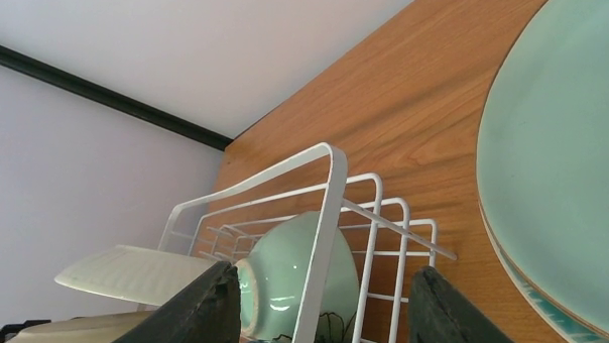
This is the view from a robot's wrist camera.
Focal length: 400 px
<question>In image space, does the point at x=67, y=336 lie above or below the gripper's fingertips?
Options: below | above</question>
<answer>below</answer>
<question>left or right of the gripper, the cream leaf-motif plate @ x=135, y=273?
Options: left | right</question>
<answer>left</answer>
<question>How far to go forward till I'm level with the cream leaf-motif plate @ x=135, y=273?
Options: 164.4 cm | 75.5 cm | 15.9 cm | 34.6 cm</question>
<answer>15.9 cm</answer>
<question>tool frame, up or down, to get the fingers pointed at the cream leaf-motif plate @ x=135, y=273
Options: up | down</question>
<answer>down</answer>
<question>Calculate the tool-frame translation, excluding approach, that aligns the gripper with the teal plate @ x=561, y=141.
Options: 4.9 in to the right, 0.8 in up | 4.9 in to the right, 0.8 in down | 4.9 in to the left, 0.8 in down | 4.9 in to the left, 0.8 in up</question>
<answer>4.9 in to the right, 0.8 in down</answer>
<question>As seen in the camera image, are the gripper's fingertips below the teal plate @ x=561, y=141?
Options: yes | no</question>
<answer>yes</answer>
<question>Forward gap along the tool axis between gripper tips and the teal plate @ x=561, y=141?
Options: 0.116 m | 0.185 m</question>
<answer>0.116 m</answer>
